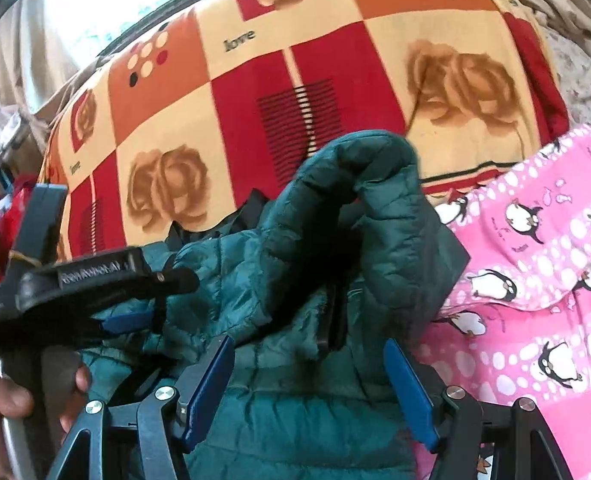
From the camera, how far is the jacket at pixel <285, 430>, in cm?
13.1 cm.
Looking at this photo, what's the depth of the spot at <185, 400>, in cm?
6.6 cm.
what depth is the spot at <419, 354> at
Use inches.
6.9 in.
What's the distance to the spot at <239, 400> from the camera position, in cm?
15.7 cm.
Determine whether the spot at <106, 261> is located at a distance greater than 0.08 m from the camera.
Yes.
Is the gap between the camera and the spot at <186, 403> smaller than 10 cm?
Yes.
